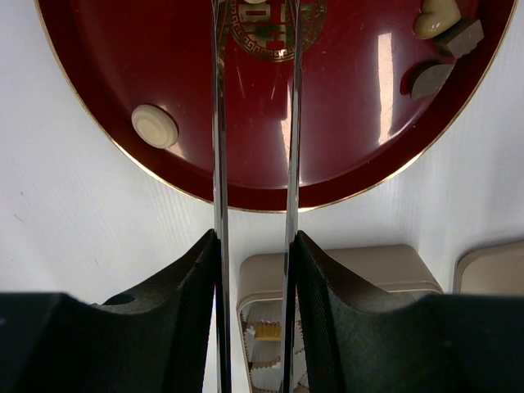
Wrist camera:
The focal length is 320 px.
**Sweeping your gaze from the left side of the picture, which of the gold emblem or the cream heart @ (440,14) would you notice earlier?**
the gold emblem

**Scanning the picture left to right like English text, which would you reach first, the cream heart or the gold emblem?**
the gold emblem

